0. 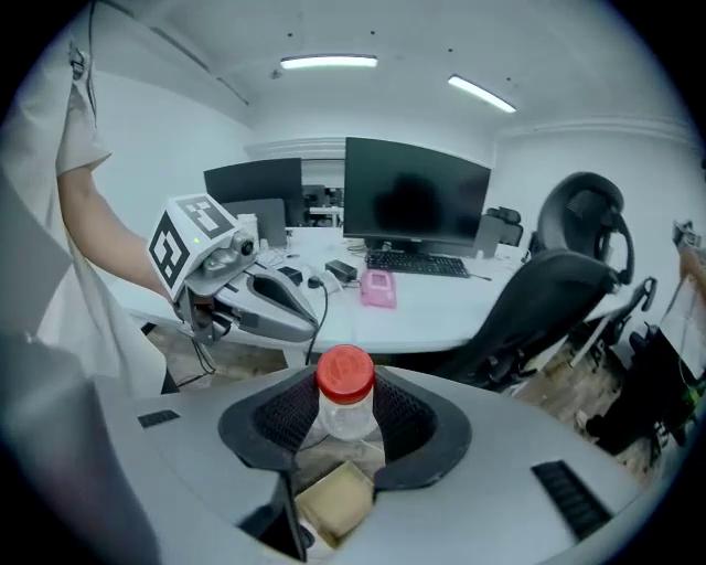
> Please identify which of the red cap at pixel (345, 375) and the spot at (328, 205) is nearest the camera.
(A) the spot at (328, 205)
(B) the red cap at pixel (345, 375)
B
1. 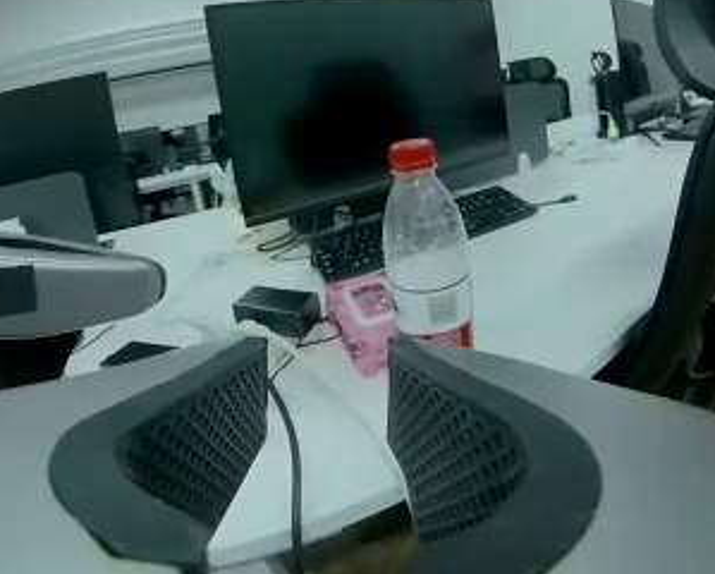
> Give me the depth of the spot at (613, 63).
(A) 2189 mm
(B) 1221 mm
A
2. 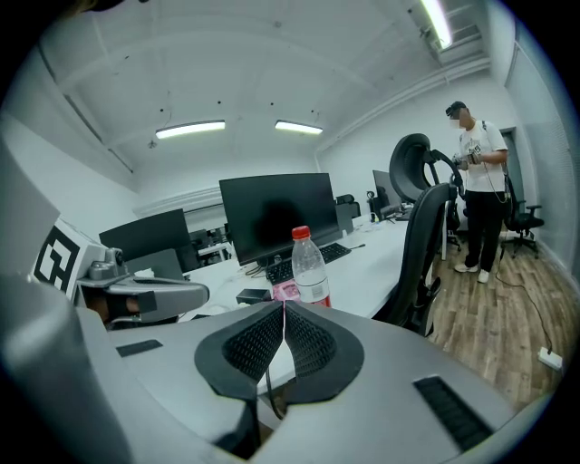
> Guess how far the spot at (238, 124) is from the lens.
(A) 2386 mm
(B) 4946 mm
A
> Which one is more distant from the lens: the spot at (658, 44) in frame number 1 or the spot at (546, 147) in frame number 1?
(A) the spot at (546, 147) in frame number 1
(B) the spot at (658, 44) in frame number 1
A
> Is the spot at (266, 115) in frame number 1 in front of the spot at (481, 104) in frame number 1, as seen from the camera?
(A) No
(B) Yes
B
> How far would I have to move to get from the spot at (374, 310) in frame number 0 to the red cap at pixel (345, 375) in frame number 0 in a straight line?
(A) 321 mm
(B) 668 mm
A
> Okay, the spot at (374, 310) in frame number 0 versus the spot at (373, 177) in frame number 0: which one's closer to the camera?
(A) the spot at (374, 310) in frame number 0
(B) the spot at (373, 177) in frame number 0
A
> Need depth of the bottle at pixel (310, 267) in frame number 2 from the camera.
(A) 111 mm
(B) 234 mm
B
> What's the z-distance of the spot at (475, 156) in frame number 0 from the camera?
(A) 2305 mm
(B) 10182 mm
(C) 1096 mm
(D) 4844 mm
A
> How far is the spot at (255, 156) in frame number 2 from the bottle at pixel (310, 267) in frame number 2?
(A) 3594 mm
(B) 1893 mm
A
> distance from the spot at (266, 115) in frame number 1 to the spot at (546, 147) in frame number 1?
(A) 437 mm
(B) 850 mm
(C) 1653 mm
B
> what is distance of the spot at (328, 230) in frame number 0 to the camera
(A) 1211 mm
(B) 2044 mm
A
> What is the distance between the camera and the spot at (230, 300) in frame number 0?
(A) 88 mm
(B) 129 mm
B
